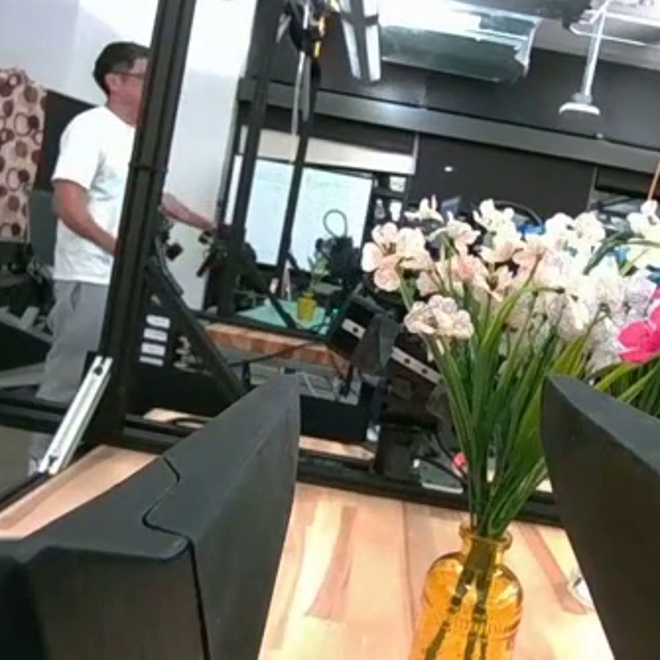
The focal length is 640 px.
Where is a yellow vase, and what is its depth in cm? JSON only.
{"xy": [471, 590], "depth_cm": 38.3}
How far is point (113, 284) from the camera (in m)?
0.77
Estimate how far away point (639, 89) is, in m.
4.58
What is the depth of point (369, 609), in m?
0.53
